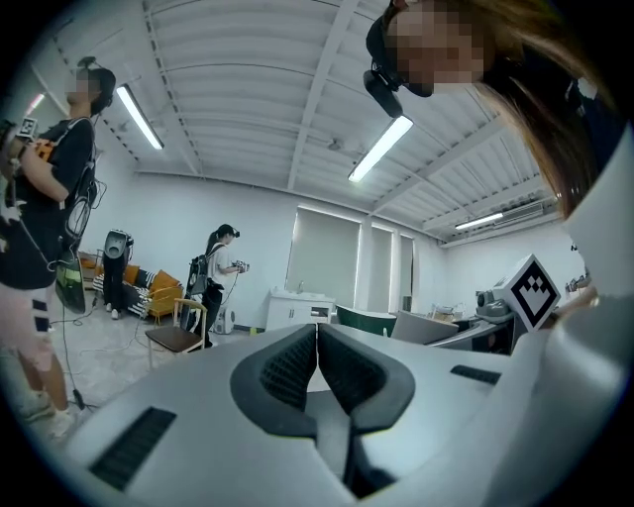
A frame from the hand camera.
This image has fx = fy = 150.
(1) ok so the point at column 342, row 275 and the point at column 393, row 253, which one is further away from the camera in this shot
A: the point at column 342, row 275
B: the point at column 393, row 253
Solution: B
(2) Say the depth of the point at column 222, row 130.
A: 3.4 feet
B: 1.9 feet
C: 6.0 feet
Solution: C
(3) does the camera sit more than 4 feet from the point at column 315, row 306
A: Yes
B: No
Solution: A
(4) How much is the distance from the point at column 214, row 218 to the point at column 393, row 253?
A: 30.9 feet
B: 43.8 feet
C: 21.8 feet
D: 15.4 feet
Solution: D
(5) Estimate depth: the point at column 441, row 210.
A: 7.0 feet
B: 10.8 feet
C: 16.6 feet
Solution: B
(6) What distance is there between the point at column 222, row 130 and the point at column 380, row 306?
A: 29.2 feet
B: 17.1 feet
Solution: B
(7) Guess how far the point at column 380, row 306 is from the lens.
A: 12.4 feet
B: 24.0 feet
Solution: A
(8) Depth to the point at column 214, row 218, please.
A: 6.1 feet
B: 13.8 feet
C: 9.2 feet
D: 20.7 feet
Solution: C
